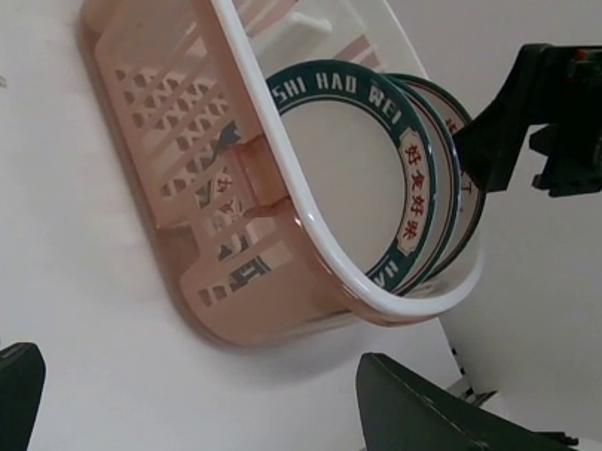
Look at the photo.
For the next grasp on the pale pink dish rack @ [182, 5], shift left or shift right?
Answer: Left.
In gripper-forward terms, how far away is the pale pink dish rack from the tips?
Answer: Approximately 12.8 inches.
